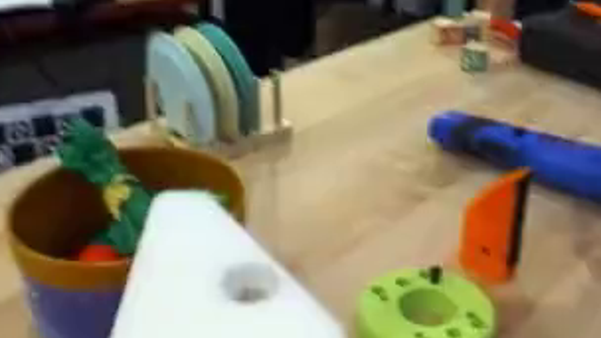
Q1. what is distance of the surface at (350, 261) to the camera
Roughly is fine. Reply in plain English.
A1. Roughly 55 centimeters from the viewpoint.

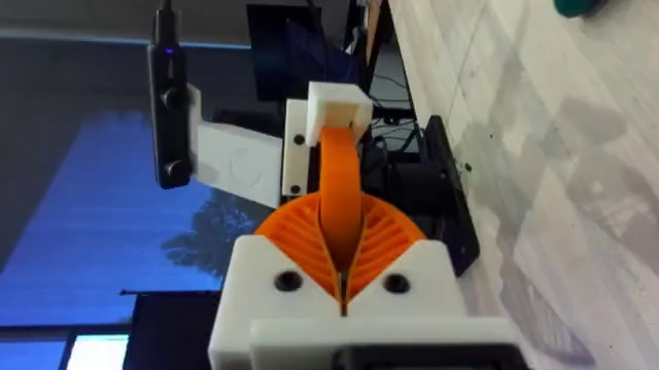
Q2. what is distance of the surface at (357, 75) to the camera
Roughly is fine. Reply in plain English.
A2. Roughly 95 centimeters from the viewpoint.

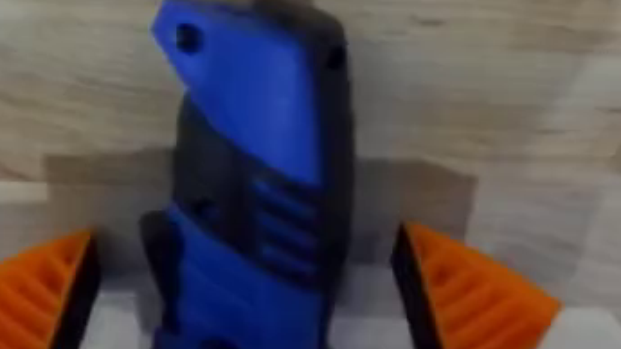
Q3. what is distance of the surface at (314, 209) to the camera
Roughly is fine. Reply in plain English.
A3. Roughly 16 centimeters from the viewpoint.

